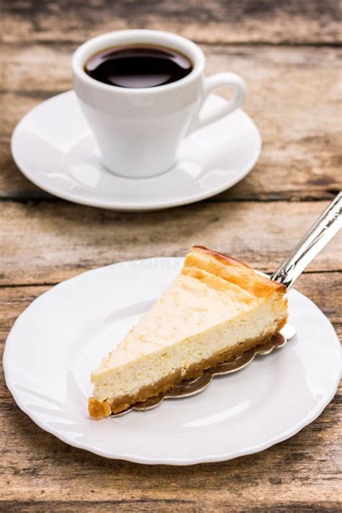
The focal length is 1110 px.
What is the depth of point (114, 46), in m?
0.665
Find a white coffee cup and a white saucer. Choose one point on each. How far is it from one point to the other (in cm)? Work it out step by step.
White coffee cup: pixel (148, 109), depth: about 62.3 cm
White saucer: pixel (91, 184), depth: about 64.3 cm
Difference in the image plane: about 5.3 cm
Depth difference = 64.3 - 62.3 = 2.0 cm
Straight-line distance = sqrt(difference in the image plane^2 + depth difference^2) = sqrt(5.3^2 + 2.0^2) = 5.7 cm
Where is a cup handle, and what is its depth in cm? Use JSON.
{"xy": [229, 104], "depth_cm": 67.1}
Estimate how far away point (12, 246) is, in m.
0.620
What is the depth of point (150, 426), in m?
0.503
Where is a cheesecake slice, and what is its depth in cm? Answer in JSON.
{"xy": [190, 330], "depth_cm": 52.9}
